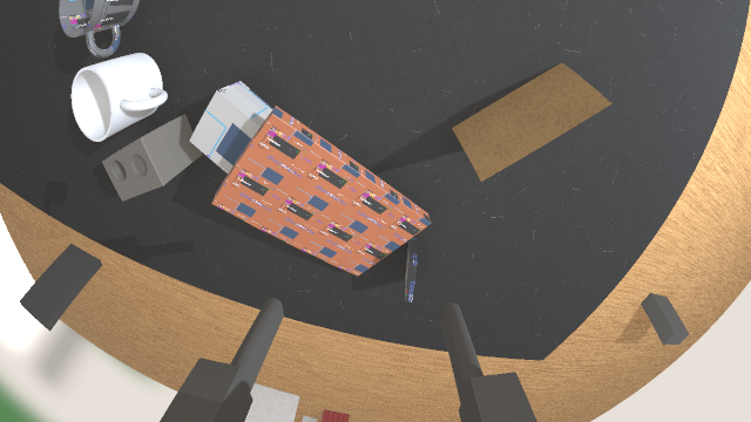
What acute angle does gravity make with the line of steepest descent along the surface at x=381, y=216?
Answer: 75 deg
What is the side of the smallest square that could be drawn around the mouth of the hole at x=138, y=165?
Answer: 2.5 cm
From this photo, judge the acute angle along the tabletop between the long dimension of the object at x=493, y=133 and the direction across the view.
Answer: 37 deg
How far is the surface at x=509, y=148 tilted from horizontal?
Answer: 69 deg
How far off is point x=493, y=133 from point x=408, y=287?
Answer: 19.2 cm
